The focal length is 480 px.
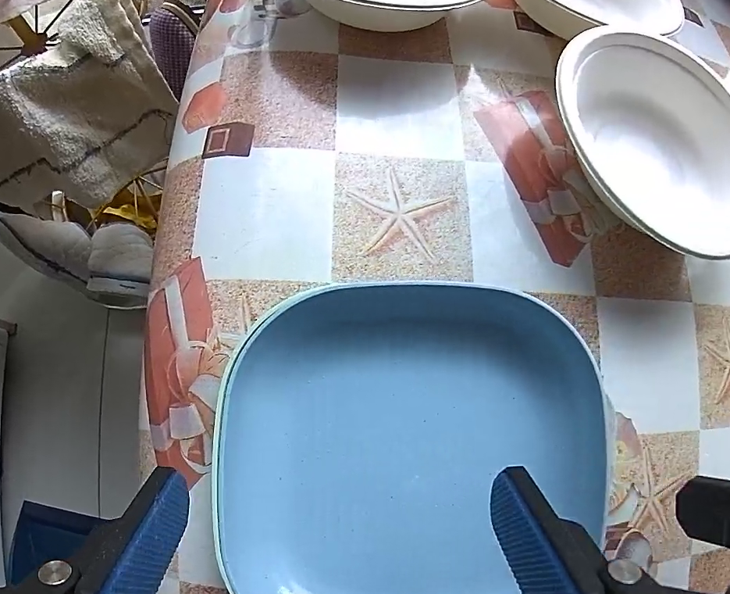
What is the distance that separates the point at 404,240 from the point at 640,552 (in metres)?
0.18

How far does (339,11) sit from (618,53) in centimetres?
14.8

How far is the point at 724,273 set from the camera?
0.707 feet

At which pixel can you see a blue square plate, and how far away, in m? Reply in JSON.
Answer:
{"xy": [405, 472], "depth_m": 0.177}

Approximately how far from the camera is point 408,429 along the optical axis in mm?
181

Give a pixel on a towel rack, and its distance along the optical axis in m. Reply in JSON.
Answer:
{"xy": [33, 40], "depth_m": 0.357}

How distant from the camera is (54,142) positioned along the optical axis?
0.994 ft

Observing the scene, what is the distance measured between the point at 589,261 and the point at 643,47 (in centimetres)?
12.7

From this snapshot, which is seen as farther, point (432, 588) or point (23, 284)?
point (23, 284)

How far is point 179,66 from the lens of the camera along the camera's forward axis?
572 millimetres

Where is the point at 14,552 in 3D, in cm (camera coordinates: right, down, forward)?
(-61.7, 43.3, 58.9)

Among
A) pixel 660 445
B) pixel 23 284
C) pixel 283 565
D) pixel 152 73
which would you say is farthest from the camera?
pixel 23 284

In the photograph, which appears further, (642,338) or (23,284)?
(23,284)

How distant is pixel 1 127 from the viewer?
0.27 meters

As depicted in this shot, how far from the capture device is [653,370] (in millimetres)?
200

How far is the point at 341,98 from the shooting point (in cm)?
22.9

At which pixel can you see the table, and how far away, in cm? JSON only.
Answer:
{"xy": [405, 144], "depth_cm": 22.4}

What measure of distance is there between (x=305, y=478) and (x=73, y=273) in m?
0.56

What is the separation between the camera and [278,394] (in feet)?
0.58

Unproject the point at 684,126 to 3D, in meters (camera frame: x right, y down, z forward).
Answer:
(0.191, -0.107, 0.229)
